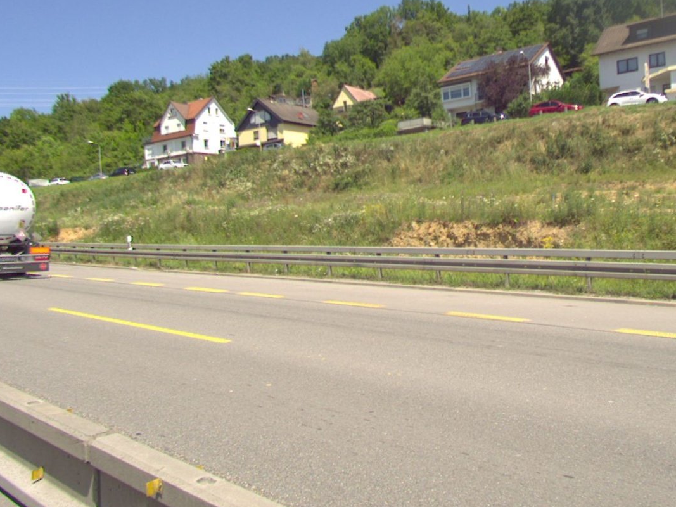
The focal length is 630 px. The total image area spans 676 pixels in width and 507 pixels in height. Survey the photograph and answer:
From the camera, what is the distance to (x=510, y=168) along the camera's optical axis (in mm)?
38702

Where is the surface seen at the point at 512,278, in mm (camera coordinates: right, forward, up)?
(4705, 16607, -662)

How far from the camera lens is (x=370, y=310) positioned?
11503mm

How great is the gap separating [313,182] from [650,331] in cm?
4154

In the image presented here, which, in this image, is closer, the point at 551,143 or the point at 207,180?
the point at 551,143

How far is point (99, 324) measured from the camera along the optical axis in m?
10.5

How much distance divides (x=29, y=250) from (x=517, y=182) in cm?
2651

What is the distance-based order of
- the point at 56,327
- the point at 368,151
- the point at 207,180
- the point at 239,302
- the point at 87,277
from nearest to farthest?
the point at 56,327 → the point at 239,302 → the point at 87,277 → the point at 368,151 → the point at 207,180

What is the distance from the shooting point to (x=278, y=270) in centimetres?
2373

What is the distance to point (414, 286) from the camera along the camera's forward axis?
15.2m

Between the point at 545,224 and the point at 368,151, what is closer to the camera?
the point at 545,224

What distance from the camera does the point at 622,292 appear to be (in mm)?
11972

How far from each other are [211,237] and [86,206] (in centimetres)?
4438

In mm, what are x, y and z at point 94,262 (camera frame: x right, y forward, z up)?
(-11027, 30266, -365)

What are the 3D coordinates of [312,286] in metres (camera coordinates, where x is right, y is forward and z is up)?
(-0.65, 16.86, -0.84)

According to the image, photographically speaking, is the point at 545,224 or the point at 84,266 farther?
the point at 84,266

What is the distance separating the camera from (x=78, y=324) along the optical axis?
35.1 feet

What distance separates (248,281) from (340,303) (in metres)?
7.14

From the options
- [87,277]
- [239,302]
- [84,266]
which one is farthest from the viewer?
[84,266]

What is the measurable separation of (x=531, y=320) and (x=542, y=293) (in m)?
3.58

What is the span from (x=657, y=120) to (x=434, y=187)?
14.6 metres

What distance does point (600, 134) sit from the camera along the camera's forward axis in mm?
37315

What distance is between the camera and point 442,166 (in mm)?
43039
